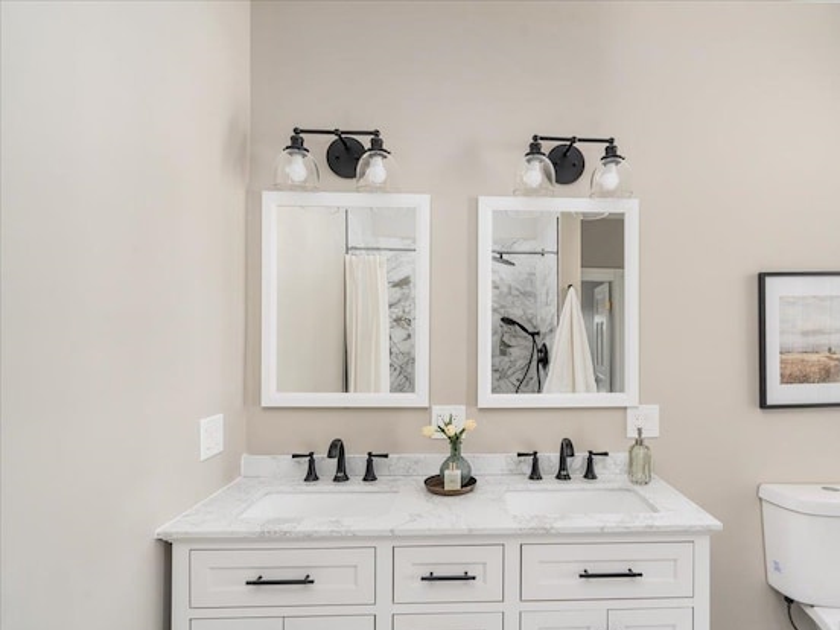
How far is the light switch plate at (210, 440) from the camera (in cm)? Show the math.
Opposite edges: (210, 415), (210, 458)
Real size ≈ 13.9 cm
Size in pixels = 458 − 415 = 43 px
Focal length ≈ 510 px
Depth = focal length × real size / size in pixels = 510 × 13.9 / 43 = 164.9 cm
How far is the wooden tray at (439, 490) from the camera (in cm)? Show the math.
Opposite edges: (423, 484), (475, 487)
Real size ≈ 18.0 cm
Size in pixels = √((475 − 423)² + (487 − 484)²) = 52 px
Depth = focal length × real size / size in pixels = 510 × 18.0 / 52 = 176.5 cm
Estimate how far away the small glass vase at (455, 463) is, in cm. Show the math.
Opposite edges: (462, 442), (462, 487)
Real size ≈ 15.9 cm
Size in pixels = 487 − 442 = 45 px
Depth = focal length × real size / size in pixels = 510 × 15.9 / 45 = 180.2 cm
